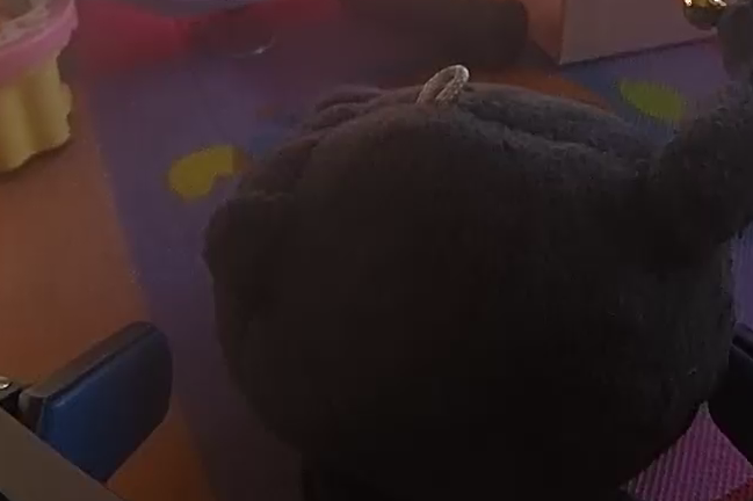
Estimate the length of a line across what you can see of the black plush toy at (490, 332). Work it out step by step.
Physical size ~ 7.2 cm
Endpoints: (240, 392), (733, 274)
Size in pixels = sqrt((733 - 240)**2 + (392 - 274)**2) = 507 px
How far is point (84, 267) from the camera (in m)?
0.197
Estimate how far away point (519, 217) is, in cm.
10.8
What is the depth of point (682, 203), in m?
0.108
